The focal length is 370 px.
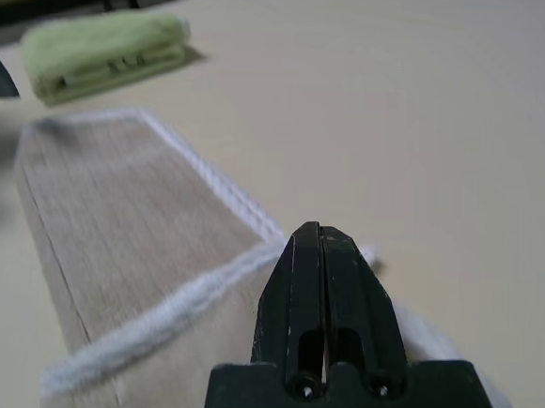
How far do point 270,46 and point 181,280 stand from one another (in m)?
0.37

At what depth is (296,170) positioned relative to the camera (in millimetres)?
275

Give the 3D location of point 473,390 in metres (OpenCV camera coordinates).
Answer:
(0.034, 0.032, 0.061)

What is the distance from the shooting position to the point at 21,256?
237 mm

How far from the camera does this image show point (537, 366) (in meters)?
0.16

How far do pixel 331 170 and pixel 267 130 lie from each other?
0.08 meters

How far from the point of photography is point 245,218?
22.5cm

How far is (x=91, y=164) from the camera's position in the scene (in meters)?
0.29

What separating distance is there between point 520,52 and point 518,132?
169 millimetres

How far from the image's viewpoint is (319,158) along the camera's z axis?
283 millimetres

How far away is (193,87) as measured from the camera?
1.308 ft

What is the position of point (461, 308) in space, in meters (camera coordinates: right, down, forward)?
(0.095, 0.052, 0.182)

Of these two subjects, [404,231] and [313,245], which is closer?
[313,245]

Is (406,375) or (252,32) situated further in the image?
(252,32)

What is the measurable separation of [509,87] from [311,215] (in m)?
0.25

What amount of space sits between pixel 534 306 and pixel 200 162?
0.22 metres

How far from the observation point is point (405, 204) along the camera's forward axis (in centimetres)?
23.9

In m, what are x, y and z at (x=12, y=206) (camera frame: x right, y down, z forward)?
(-0.192, 0.002, 0.275)

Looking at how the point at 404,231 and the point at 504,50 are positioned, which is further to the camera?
the point at 504,50

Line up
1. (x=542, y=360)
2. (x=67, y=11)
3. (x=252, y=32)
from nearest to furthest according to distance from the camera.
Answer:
1. (x=542, y=360)
2. (x=252, y=32)
3. (x=67, y=11)

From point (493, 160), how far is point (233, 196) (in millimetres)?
188

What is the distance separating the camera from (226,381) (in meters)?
0.06

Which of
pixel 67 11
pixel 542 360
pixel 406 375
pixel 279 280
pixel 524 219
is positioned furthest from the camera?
pixel 67 11
